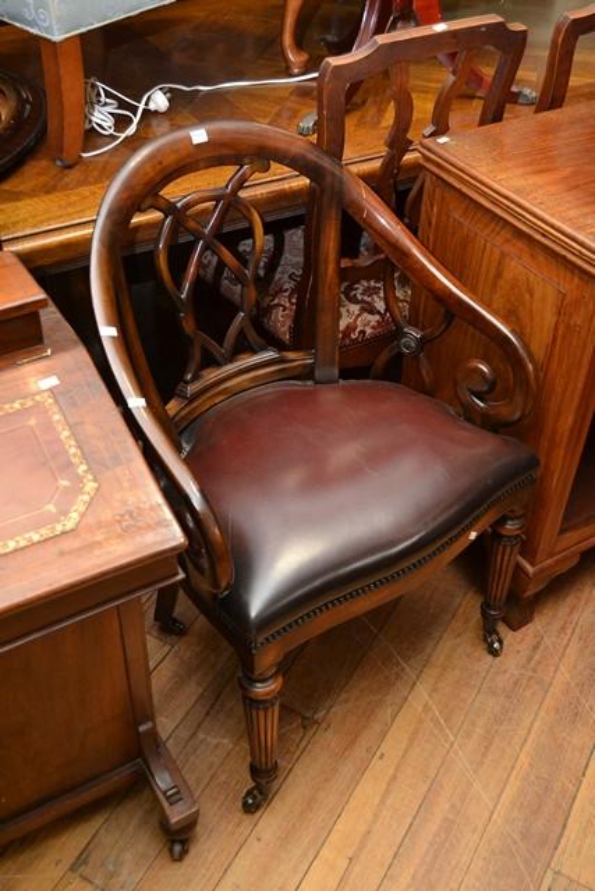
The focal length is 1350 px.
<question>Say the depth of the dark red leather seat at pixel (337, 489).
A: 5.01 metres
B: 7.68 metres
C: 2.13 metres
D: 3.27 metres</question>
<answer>C</answer>
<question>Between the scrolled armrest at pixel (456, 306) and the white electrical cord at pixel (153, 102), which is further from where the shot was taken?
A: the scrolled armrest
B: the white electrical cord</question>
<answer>B</answer>
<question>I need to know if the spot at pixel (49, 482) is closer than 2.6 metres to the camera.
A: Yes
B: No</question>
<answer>A</answer>
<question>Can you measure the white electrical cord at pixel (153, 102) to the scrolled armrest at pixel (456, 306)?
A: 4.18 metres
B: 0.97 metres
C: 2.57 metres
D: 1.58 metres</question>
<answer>B</answer>
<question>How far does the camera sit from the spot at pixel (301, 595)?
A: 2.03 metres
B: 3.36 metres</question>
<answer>A</answer>
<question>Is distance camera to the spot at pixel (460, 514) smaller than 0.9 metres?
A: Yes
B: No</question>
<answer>B</answer>
